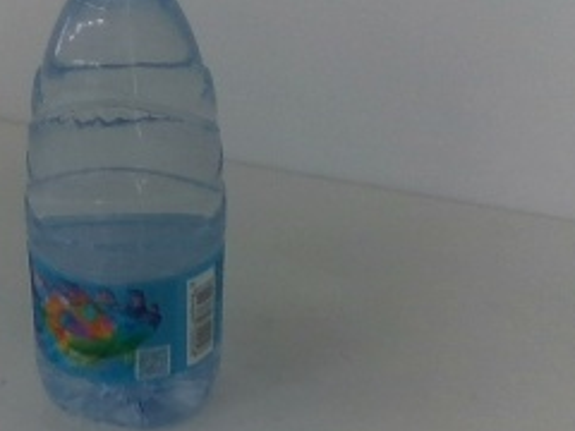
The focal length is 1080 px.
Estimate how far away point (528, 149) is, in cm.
50.0
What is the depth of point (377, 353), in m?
0.41
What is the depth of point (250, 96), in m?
0.54
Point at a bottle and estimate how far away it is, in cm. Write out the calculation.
Pixel: (123, 195)
Endpoints: (29, 166), (221, 166)
Apparent size = 221 - 29 = 192 px
True size ≈ 5.9 cm
Distance from the camera = focal length · true size / apparent size = 1080 · 5.9 / 192 = 33.2 cm
